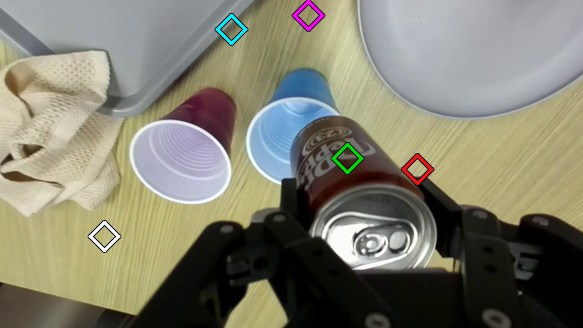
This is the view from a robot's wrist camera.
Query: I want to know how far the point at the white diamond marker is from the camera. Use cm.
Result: 54.2
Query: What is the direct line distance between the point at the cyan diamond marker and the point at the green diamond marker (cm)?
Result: 25.9
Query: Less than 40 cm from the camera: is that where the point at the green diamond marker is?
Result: yep
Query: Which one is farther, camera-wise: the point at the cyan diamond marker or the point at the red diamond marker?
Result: point at the red diamond marker
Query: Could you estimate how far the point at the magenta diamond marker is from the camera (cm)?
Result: 33.9
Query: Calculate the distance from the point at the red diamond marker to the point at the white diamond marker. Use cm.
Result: 49.5
